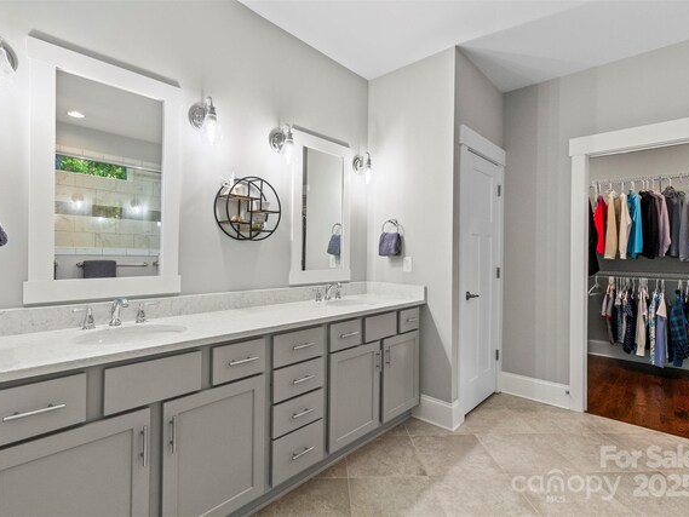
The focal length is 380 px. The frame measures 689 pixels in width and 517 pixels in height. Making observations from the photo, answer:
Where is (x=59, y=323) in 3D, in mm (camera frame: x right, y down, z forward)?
(-1222, 281, 1593)

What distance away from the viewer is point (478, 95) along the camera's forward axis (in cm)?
304

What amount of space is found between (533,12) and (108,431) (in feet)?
10.1

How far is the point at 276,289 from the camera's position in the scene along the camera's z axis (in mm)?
2479

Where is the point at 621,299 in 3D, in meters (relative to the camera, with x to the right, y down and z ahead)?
(2.84, 0.42, 3.92)

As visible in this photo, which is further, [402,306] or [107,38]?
[402,306]

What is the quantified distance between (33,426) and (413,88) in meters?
2.94

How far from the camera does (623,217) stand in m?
3.43

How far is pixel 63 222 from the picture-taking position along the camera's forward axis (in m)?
1.64

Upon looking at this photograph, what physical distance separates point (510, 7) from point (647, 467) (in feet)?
9.34

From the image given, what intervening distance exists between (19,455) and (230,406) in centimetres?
70

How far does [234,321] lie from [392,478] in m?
1.24

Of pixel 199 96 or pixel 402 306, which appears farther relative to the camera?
pixel 402 306

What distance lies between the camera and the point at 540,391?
322cm

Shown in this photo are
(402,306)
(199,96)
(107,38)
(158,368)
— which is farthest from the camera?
(402,306)

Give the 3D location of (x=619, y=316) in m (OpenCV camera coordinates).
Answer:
(2.83, 0.60, 3.93)

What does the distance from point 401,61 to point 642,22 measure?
60.7 inches

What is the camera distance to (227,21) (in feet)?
7.25

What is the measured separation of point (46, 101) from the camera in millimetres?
1570

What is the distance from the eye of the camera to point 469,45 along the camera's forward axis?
106 inches

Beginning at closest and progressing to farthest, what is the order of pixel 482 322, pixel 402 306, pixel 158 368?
pixel 158 368 < pixel 402 306 < pixel 482 322

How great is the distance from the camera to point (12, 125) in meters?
1.50

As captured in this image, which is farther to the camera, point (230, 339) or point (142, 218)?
point (142, 218)
